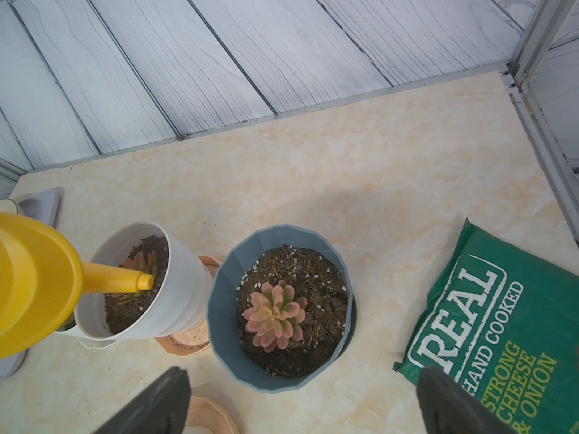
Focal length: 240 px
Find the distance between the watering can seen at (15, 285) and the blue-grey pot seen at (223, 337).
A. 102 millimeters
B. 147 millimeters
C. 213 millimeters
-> B
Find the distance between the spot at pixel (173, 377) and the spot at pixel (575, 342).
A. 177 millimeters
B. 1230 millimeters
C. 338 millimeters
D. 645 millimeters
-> C
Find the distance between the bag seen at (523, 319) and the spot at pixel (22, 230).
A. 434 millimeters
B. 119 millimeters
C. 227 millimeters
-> A
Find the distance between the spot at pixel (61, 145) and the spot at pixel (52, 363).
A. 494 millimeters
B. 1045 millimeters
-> A
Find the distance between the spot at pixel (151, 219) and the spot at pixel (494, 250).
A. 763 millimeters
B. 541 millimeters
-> B
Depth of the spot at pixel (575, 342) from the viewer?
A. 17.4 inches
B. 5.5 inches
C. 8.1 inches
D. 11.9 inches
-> C
